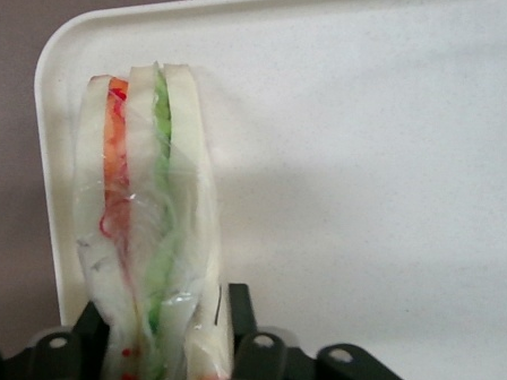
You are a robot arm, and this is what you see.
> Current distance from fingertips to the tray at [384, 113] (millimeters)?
approximately 118 millimeters
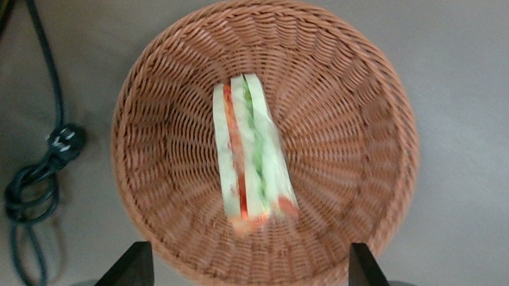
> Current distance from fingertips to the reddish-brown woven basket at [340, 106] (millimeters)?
approximately 210 millimeters
